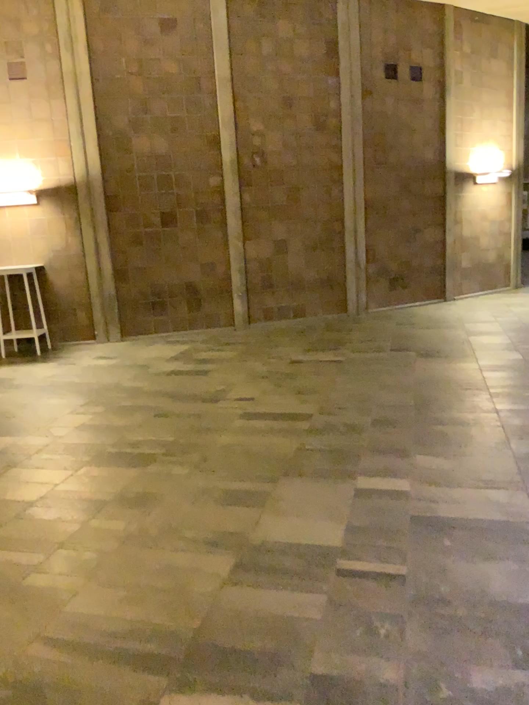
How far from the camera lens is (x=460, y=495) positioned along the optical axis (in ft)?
10.3

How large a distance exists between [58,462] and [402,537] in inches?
94.6

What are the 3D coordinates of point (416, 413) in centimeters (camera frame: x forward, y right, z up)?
(453, 118, -53)

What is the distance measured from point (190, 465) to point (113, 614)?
153cm

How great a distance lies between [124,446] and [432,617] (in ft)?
8.68

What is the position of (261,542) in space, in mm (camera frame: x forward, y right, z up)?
(2801, -8, -945)

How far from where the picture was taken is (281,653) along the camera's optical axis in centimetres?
208

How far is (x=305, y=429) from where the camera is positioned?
439cm

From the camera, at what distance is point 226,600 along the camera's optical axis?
2381mm

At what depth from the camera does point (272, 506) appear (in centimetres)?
316

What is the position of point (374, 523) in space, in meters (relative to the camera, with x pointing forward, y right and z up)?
(2.92, 0.55, -0.89)

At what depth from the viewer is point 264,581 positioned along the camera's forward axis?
98.2 inches

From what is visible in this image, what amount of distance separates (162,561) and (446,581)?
4.08ft

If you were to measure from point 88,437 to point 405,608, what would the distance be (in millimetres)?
2920

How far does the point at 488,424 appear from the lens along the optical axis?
165 inches

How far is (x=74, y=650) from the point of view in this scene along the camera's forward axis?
214 centimetres

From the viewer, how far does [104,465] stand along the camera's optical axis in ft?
12.8
